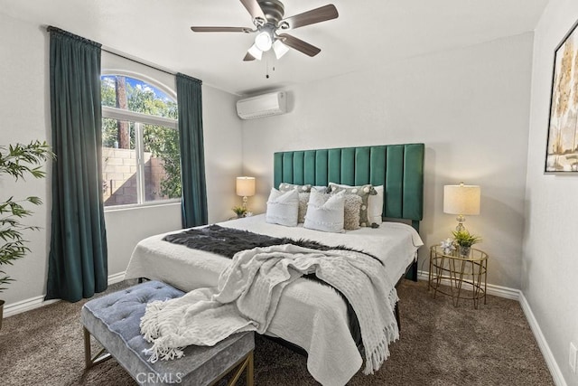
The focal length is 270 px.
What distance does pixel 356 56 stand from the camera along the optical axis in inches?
123

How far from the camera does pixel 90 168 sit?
285 centimetres

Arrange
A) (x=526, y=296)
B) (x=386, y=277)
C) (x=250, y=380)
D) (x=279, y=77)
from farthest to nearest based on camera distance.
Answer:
(x=279, y=77) → (x=526, y=296) → (x=386, y=277) → (x=250, y=380)

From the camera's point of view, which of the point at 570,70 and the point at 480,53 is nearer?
the point at 570,70

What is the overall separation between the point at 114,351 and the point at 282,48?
248cm

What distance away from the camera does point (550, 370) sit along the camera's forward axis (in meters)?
1.72

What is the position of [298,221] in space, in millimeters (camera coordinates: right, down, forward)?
(113, 343, 3258)

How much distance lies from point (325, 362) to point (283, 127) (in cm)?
349

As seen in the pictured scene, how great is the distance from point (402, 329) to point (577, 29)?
2247mm

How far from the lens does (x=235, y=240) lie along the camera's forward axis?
2391mm

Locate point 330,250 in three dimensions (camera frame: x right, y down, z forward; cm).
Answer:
(31, 43, 203)

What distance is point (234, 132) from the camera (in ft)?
15.2

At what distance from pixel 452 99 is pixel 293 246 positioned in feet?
8.00

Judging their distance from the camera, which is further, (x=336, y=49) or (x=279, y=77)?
(x=279, y=77)

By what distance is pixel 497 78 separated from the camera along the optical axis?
2.75 meters

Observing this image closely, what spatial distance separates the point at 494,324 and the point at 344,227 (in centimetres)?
147

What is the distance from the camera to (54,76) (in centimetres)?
260

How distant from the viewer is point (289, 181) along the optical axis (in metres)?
4.10

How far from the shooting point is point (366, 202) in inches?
121

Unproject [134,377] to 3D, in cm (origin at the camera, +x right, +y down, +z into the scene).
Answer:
(-70, 83, 124)

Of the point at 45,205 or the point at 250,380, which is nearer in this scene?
the point at 250,380

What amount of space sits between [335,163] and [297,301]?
2456mm

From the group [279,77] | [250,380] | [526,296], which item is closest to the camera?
[250,380]
